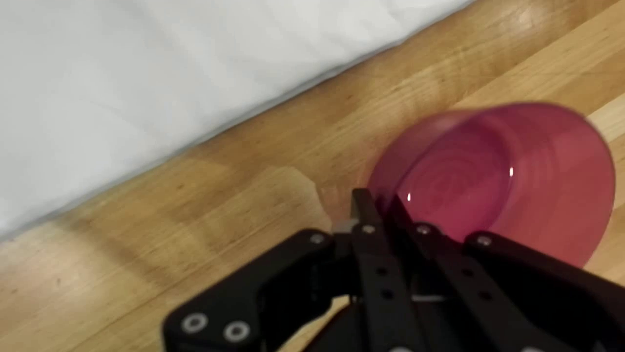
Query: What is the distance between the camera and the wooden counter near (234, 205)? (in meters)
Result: 0.188
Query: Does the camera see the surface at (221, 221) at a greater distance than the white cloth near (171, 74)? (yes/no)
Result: yes
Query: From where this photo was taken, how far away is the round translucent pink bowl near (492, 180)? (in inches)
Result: 8.3
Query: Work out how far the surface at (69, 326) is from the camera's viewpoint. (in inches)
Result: 7.5
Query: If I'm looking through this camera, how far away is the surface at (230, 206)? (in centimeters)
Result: 18.8
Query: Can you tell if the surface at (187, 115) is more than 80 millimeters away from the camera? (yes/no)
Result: yes
